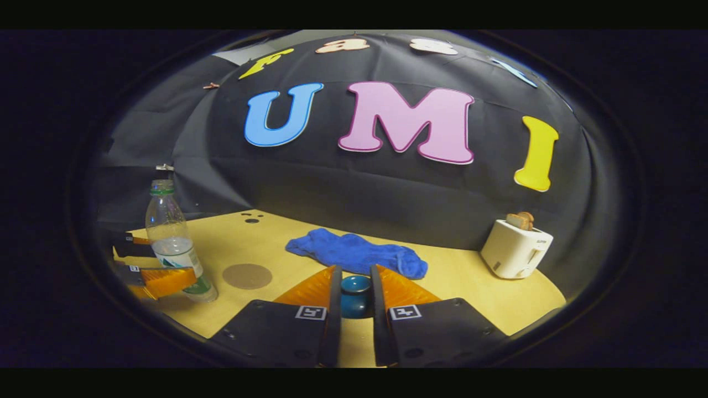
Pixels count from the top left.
Query: Range to the teacup lid at x=354, y=296?
Result: 11 cm
Query: the surface at x=338, y=112 further than 20 cm from cam
(Y/N)
Result: Y
Query: distance camera the surface at x=443, y=237
Result: 48 cm
Query: How far away from the viewer does the surface at x=312, y=267 sit?
Result: 34 cm
